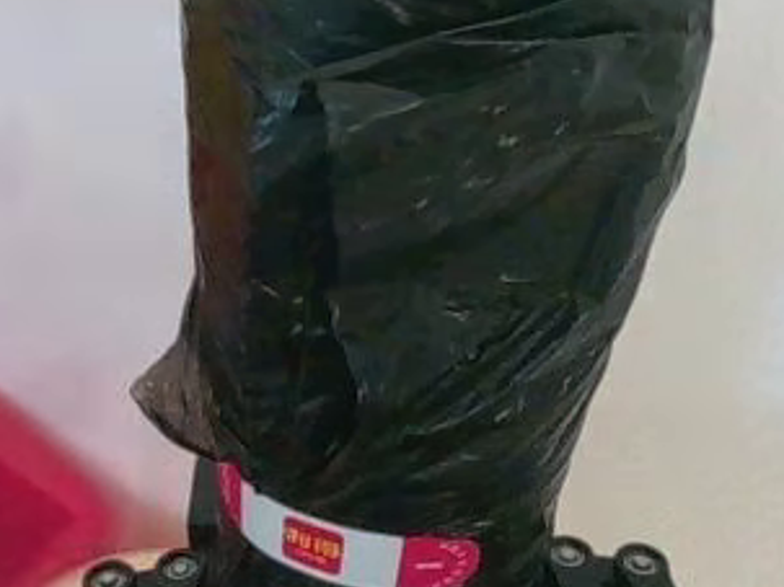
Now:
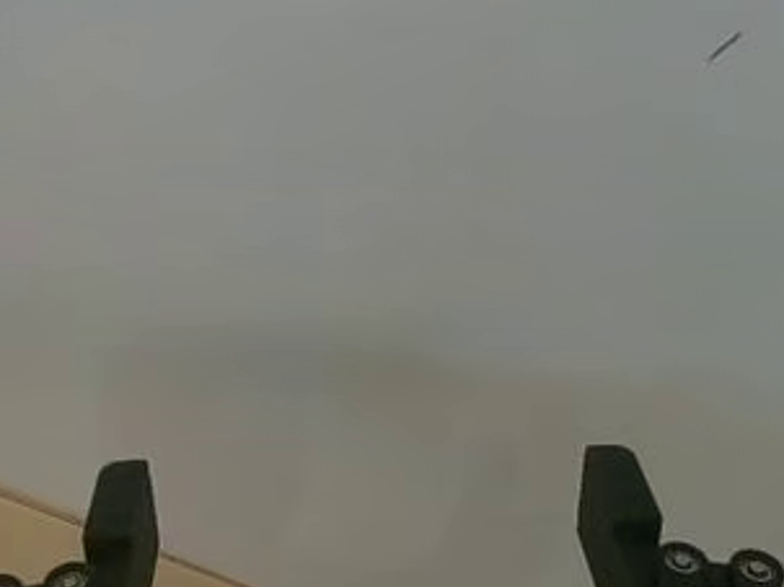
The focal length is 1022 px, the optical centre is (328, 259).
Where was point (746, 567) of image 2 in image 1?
on the gripper
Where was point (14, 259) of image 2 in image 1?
hidden
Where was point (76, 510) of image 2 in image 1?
out of view
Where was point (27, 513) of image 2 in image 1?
out of view
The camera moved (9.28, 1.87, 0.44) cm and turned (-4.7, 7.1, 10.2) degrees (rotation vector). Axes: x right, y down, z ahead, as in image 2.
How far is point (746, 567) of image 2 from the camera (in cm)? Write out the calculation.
In image 1: it moves with the camera, so can't triangulate
Estimated depth ≈ 14.8 cm
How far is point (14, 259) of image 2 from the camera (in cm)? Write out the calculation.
In image 1: hidden, so can't triangulate
Estimated depth ≈ 24.6 cm
